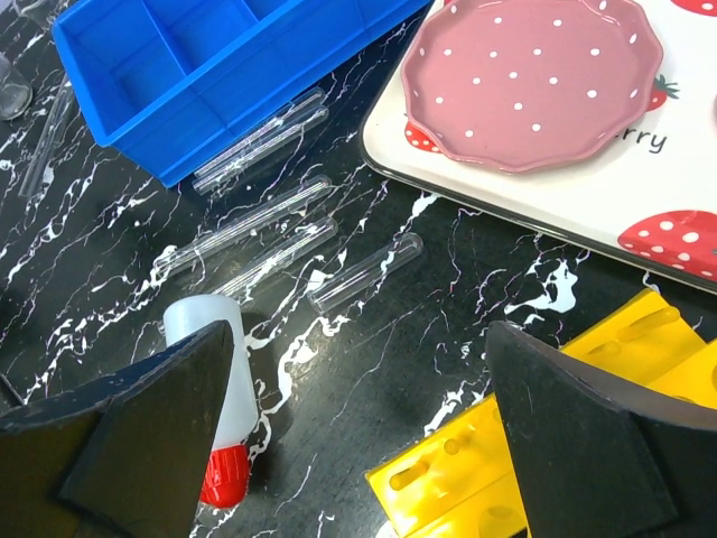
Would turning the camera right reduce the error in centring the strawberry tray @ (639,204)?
yes
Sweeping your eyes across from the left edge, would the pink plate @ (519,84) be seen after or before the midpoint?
after
